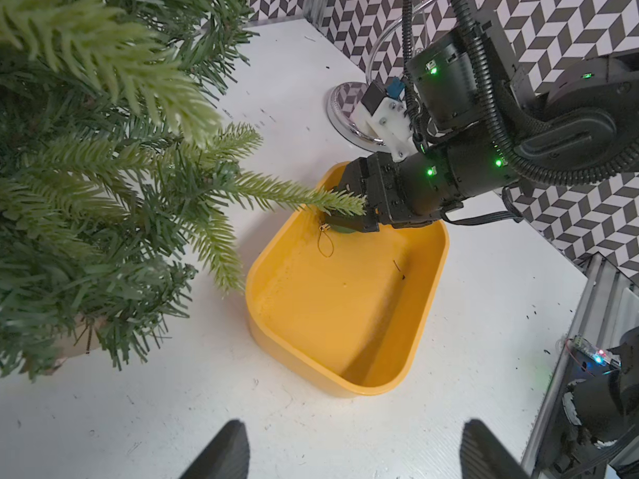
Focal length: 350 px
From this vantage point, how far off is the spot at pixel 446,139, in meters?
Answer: approx. 0.292 m
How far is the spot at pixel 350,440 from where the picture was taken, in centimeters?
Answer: approx. 33.3 cm
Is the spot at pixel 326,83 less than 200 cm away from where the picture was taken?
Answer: yes
